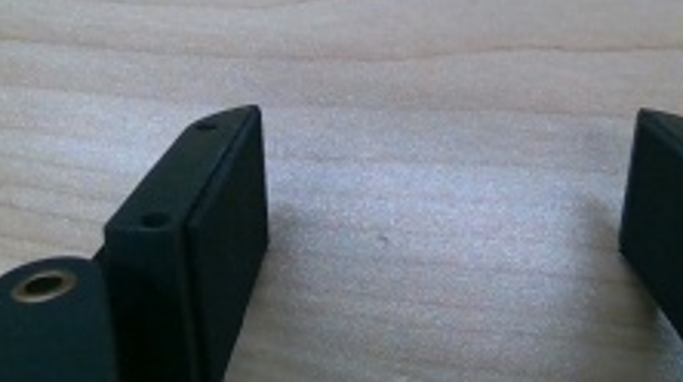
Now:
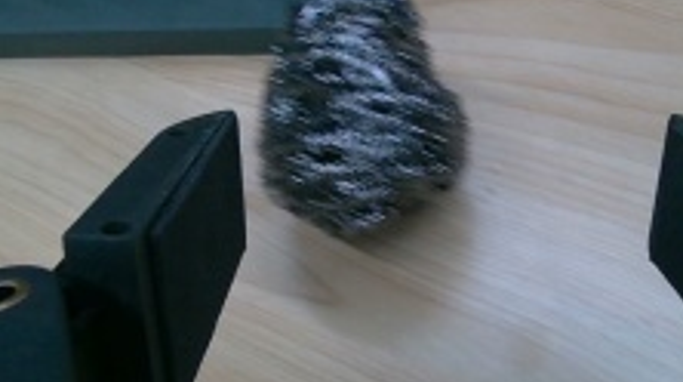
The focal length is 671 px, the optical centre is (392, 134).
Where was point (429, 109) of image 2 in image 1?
moved
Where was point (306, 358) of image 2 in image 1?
out of view
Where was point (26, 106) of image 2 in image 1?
out of view
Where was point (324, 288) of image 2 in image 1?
out of view
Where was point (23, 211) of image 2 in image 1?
out of view
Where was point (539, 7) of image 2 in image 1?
out of view
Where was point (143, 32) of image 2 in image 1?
out of view
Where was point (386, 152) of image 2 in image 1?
out of view
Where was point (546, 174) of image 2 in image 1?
out of view
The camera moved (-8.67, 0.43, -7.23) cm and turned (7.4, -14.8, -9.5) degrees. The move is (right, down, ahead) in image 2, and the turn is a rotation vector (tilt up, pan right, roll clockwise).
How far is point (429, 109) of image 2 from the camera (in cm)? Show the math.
In image 1: it moved, so can't triangulate
Estimated depth ≈ 16.4 cm
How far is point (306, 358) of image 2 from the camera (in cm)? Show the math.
In image 1: out of view, so can't triangulate
Estimated depth ≈ 17.4 cm
